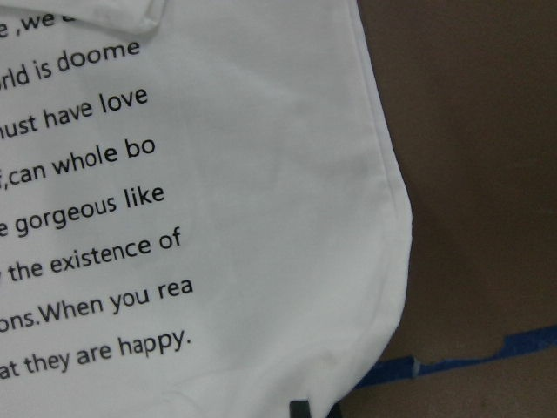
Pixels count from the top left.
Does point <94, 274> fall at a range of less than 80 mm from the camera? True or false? false
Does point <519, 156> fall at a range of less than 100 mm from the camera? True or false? false
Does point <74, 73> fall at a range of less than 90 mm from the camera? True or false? false
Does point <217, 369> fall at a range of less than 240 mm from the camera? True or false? true
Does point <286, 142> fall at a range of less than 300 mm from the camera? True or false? true
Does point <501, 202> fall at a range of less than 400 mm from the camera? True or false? true
